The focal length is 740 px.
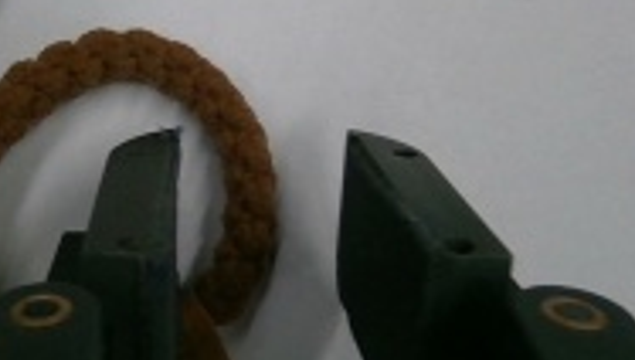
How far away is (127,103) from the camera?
0.375 feet

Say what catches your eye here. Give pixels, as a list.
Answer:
- brown braided ring (103, 52)

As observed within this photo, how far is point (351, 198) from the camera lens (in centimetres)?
9.5

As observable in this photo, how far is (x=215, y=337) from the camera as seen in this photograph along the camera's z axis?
106mm

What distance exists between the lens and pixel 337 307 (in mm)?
119

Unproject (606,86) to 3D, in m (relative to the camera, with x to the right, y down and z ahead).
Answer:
(0.050, -0.017, 0.139)

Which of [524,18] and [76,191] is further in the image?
[524,18]

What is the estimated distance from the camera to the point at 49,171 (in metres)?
0.109

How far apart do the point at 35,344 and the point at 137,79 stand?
0.200ft

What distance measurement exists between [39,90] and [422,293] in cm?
6.6

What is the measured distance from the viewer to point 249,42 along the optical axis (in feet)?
0.400

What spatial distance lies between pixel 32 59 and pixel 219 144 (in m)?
0.032

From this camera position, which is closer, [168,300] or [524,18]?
[168,300]

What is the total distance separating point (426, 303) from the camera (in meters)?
0.075

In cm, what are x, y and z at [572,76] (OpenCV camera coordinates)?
(4.4, -1.8, 13.7)

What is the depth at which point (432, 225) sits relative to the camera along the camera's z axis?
7.8 centimetres
